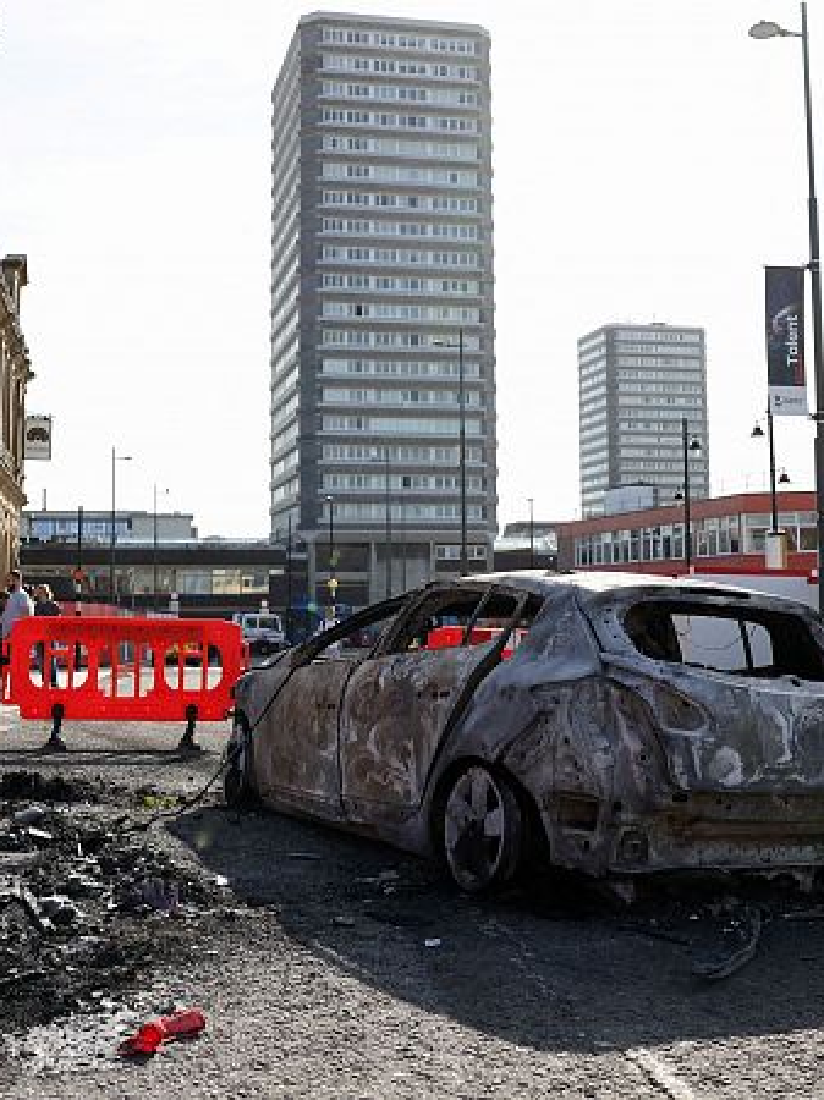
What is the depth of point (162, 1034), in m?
3.326
